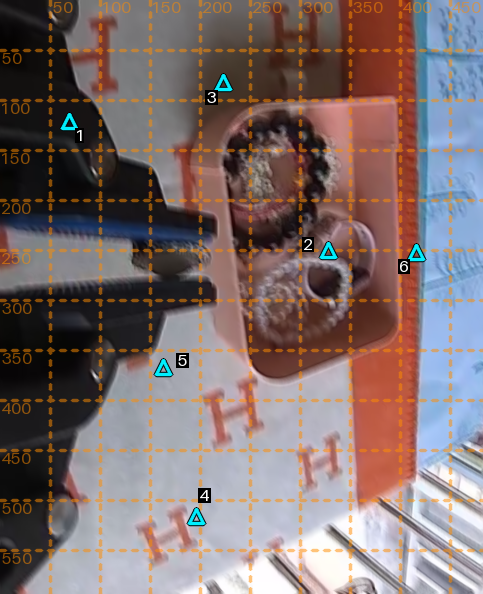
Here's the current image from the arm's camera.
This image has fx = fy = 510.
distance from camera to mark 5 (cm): 32.1
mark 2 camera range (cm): 35.1
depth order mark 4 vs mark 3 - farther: mark 4
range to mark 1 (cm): 7.3
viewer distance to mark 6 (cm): 39.4
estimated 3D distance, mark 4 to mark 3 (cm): 30.5
